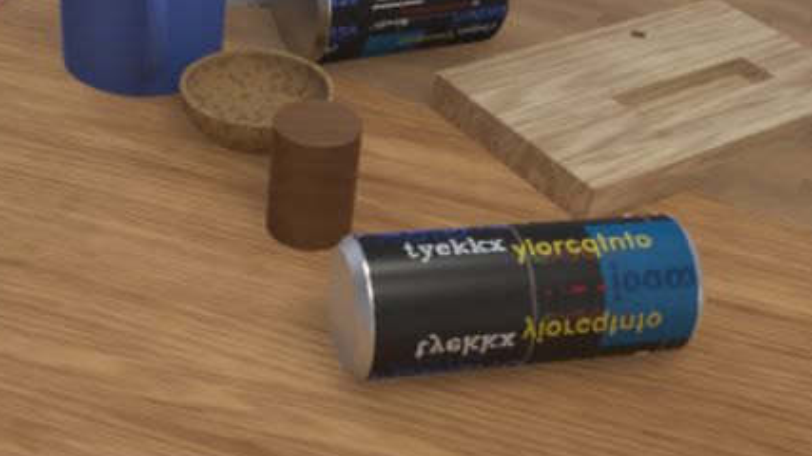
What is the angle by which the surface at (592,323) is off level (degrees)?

79

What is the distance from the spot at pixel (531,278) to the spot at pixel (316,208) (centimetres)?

10.7

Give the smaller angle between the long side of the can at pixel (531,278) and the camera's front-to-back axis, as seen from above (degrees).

70

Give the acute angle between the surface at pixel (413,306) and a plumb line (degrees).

37

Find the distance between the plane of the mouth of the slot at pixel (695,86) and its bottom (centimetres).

1.0

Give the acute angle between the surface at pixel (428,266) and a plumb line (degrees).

68

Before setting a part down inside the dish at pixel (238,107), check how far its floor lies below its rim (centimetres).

1.7

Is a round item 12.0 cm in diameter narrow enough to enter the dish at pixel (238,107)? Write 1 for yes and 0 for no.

0

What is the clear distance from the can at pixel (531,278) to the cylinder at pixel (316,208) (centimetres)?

4.3

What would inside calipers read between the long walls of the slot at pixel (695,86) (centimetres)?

2.4

